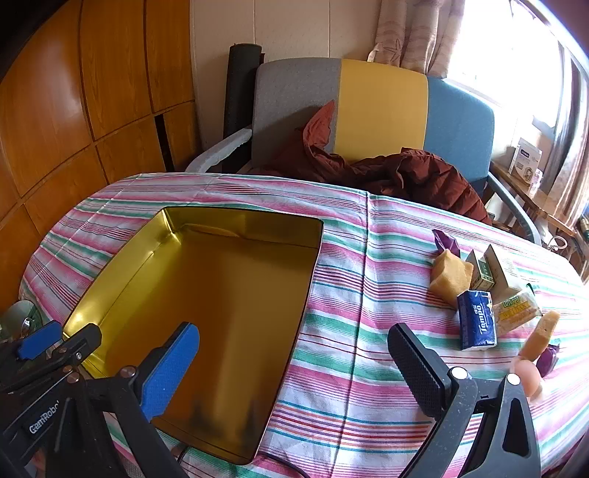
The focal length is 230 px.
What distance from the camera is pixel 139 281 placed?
280 millimetres

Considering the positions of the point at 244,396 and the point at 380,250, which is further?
the point at 380,250

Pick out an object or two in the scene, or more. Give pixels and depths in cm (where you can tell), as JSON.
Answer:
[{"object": "dark red jacket", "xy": [404, 177], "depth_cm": 55.7}, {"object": "small green box", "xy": [482, 274], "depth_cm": 25.1}, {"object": "purple wrapper", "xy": [447, 241], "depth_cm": 29.0}, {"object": "yellow snack packet", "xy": [515, 311]}, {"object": "blue tissue pack", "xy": [476, 320], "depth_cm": 19.1}, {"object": "yellow sponge", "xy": [450, 276], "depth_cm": 24.4}]

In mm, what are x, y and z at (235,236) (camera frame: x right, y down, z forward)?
(-89, -32, 342)

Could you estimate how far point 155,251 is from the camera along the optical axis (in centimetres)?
32.6

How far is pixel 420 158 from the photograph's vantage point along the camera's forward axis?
19.93 inches

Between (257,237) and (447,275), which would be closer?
(447,275)

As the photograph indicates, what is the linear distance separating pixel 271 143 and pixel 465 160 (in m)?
0.883

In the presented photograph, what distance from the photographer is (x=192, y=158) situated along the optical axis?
3.929 ft

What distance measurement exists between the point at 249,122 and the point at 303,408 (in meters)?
1.120

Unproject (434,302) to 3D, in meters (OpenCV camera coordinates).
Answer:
(0.187, 0.059, 0.252)

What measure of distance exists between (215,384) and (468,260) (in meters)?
0.400

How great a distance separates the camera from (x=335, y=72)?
0.688m

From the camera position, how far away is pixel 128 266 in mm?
277

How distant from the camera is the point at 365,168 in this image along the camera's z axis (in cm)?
68.0

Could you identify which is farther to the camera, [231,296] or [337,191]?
[337,191]

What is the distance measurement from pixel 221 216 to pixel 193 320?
0.160 m

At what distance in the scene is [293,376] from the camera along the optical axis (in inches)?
7.65
